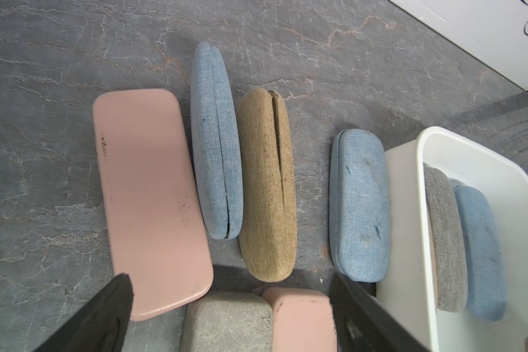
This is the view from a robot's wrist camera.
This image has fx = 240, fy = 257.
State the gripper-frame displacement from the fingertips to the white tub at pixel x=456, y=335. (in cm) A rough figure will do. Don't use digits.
right twenty-nine centimetres; down twenty-five centimetres; forward eleven centimetres
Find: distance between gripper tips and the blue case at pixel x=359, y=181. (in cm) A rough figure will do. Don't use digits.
twenty-two centimetres
